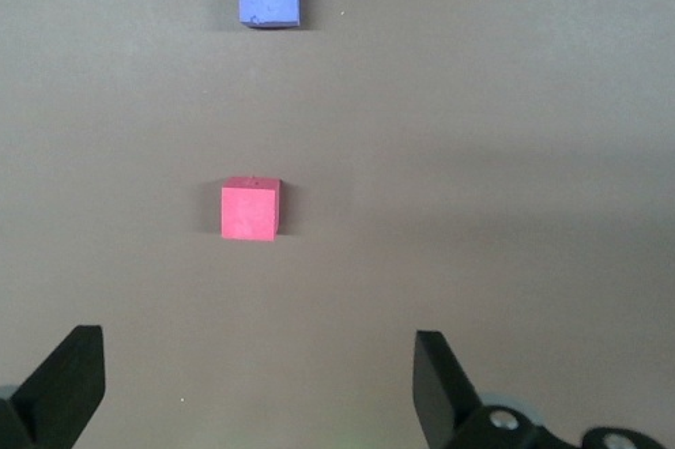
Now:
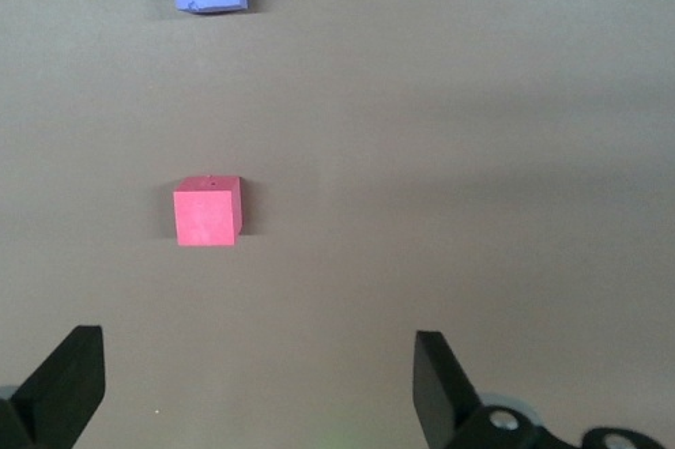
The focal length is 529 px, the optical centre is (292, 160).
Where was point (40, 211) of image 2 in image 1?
[90, 200]
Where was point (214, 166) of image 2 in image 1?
[257, 168]
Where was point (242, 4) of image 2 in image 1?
[297, 21]
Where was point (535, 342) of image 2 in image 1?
[547, 354]
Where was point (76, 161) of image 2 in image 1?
[129, 155]
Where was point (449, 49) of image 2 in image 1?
[481, 74]
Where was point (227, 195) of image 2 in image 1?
[271, 193]
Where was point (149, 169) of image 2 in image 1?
[196, 167]
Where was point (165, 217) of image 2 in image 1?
[207, 212]
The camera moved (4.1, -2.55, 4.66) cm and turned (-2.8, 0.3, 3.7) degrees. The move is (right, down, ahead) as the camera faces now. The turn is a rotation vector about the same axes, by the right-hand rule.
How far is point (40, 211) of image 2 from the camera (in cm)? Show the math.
Match in image 1: (90, 200)
Lens distortion: small
Corrected for the turn = (90, 200) rotated by (2.8, -0.3, -3.7) degrees = (90, 187)
Parallax in x = 90 - 40 = 50 px
Pixels from centre = 90 - 292 = -202 px
Depth = (focal length · move right - pixels from centre · move ahead) / parallax = (529 · 4.1 - (-202) · 4.66) / 50 = (2168.9 - (-941.32)) / 50 = 3110.22 / 50 = 62.2 cm
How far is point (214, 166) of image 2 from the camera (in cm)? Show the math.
Match in image 1: (257, 168)
Lens distortion: small
Corrected for the turn = (257, 168) rotated by (2.8, -0.3, -3.7) degrees = (254, 144)
Parallax in x = 254 - 214 = 40 px
Pixels from centre = 254 - 292 = -38 px
Depth = (focal length · move right - pixels from centre · move ahead) / parallax = (529 · 4.1 - (-38) · 4.66) / 40 = (2168.9 - (-177.08)) / 40 = 2345.98 / 40 = 58.6 cm
